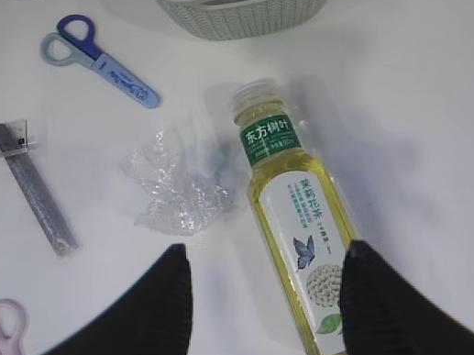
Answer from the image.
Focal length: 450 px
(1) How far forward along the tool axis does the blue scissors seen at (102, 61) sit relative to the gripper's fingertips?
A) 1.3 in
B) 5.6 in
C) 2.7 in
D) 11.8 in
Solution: D
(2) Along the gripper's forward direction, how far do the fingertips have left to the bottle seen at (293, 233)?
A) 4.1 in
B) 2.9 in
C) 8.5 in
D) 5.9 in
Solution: D
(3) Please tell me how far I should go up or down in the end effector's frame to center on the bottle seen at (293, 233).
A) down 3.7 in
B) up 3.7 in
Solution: A
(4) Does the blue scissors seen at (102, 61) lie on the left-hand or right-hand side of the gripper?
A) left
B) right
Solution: A
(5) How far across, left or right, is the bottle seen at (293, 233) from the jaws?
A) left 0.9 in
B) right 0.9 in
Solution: B
